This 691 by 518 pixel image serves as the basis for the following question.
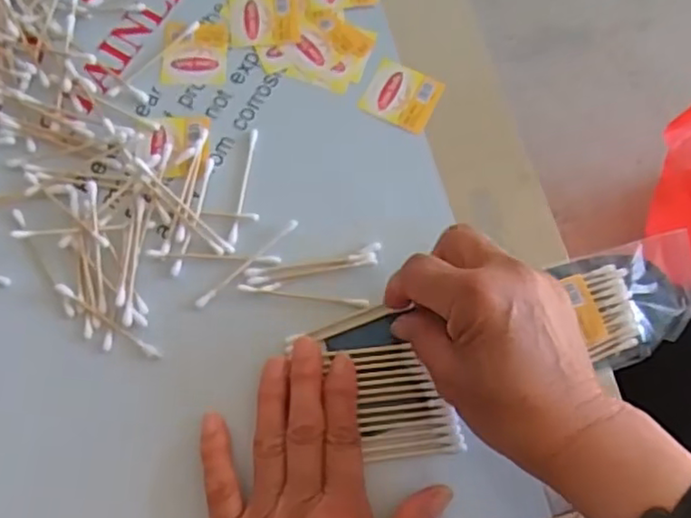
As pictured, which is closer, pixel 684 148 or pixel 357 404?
pixel 357 404

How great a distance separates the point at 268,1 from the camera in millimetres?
422

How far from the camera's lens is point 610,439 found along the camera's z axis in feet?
0.840

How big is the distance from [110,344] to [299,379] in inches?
4.15

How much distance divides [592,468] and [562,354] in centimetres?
4.9

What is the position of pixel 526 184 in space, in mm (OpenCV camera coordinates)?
(107, -44, 384)

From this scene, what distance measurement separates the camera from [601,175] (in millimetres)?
907

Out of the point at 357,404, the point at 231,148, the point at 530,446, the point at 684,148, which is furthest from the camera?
the point at 684,148

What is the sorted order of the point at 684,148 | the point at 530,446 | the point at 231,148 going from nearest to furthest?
the point at 530,446, the point at 231,148, the point at 684,148

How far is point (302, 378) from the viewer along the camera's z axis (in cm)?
34.0

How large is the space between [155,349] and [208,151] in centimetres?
11.9

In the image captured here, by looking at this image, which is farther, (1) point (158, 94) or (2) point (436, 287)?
(1) point (158, 94)

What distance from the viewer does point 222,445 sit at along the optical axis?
1.103ft

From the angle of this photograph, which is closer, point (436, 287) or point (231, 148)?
point (436, 287)

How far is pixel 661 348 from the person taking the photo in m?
0.350

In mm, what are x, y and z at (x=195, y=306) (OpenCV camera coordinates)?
(-82, 26, 364)

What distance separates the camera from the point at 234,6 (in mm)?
422

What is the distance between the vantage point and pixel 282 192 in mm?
385

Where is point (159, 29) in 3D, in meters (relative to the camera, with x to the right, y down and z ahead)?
(-0.116, -0.144, 0.418)

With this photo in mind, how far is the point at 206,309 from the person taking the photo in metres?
0.365

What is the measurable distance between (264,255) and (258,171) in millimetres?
53

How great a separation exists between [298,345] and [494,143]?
0.170m

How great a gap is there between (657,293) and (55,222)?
0.342 metres
